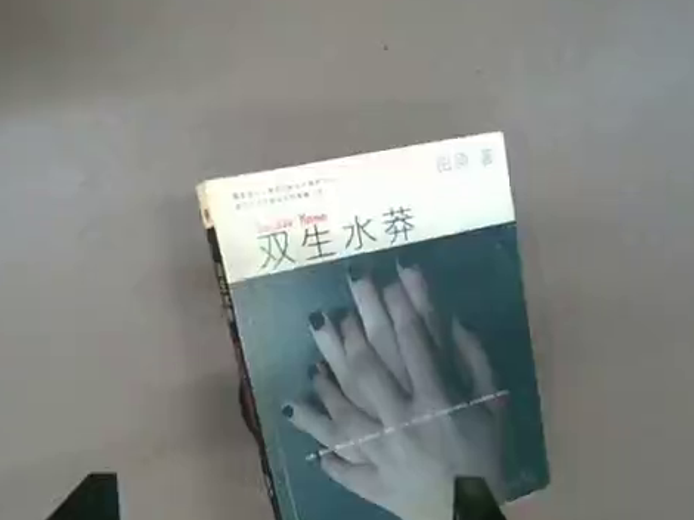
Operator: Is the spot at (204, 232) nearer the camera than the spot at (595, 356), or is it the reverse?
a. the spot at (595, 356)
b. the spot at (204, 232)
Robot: b
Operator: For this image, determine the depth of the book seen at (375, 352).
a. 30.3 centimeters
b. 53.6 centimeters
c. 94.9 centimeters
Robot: a
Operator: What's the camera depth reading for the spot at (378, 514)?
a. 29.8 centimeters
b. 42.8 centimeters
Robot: a
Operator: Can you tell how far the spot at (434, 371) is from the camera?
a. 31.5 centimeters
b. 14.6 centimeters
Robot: a
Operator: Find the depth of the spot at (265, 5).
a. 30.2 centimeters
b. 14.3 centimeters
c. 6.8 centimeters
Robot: a
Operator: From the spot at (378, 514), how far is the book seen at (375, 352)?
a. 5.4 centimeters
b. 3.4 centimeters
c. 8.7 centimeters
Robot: c
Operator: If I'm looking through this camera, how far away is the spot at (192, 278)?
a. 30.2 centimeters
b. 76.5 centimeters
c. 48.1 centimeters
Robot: a
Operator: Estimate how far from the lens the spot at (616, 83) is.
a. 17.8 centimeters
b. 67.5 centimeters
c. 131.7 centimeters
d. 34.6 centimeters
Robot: d
